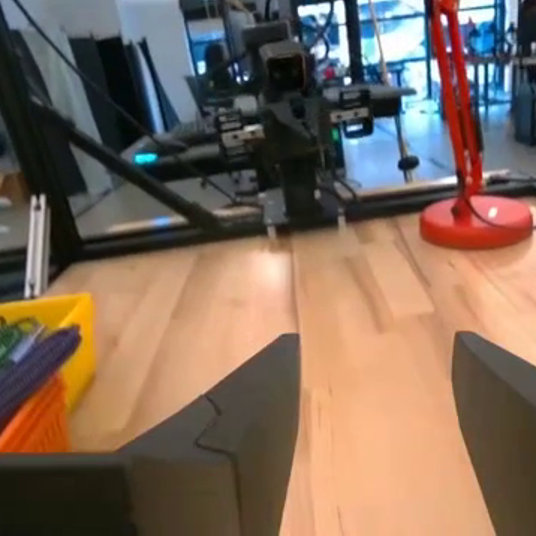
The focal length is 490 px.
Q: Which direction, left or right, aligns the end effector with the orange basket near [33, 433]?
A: left
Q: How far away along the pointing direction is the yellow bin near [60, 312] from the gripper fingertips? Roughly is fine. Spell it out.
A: twenty-nine centimetres
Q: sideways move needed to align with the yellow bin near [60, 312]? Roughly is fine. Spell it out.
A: twenty-five centimetres left
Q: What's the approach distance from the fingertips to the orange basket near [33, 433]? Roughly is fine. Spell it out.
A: fourteen centimetres
